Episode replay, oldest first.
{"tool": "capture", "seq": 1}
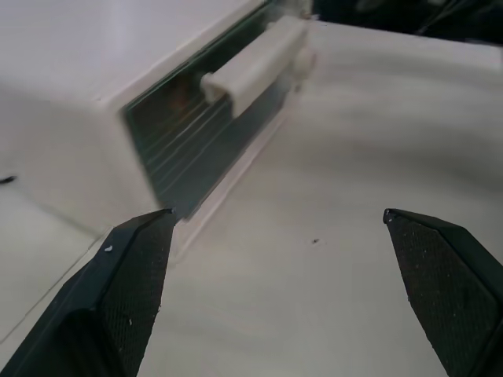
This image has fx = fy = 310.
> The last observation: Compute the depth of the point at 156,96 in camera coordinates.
198mm
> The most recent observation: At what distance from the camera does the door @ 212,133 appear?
283mm
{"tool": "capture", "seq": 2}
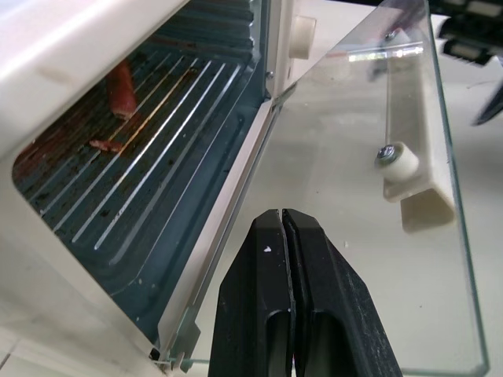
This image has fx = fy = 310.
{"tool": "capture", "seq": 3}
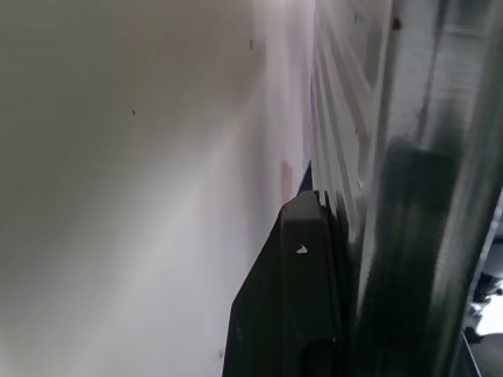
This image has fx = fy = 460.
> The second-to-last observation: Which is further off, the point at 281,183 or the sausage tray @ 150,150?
the point at 281,183
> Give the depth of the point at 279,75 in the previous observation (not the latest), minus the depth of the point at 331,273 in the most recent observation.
228mm
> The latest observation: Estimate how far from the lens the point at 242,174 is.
251mm
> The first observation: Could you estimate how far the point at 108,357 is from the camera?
62mm
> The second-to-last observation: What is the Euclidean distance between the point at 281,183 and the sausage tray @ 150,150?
115mm
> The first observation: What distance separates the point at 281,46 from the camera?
260mm
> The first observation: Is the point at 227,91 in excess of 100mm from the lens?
yes
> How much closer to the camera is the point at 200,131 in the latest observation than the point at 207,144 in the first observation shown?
99mm
